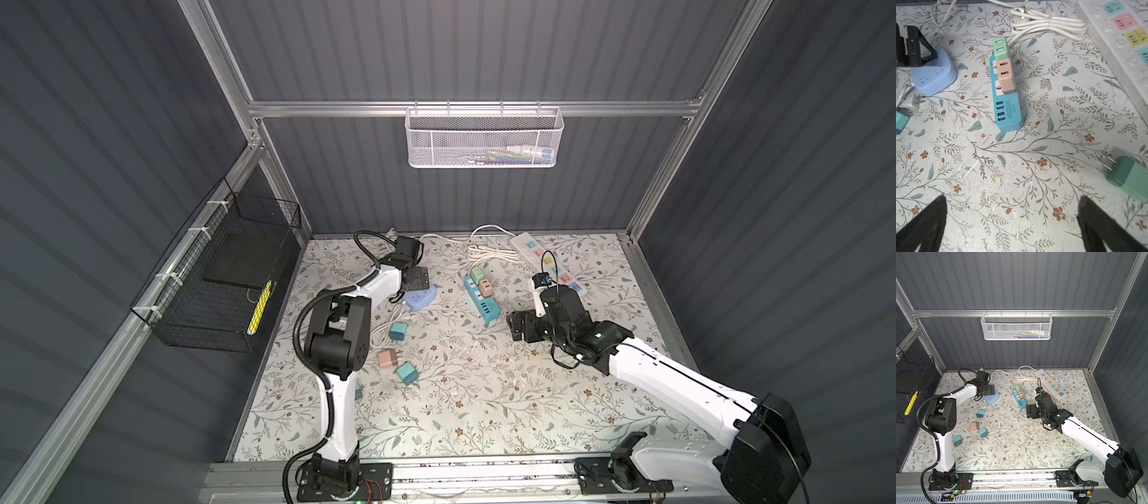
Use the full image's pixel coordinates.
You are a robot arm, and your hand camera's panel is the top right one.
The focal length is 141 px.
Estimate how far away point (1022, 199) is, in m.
0.235
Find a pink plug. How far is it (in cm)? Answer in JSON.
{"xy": [1006, 75], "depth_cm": 23.0}
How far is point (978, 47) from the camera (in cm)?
37.0
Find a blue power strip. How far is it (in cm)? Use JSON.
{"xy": [1008, 113], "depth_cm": 25.8}
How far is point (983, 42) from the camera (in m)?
0.372
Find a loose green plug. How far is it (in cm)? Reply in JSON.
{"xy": [1133, 178], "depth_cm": 19.3}
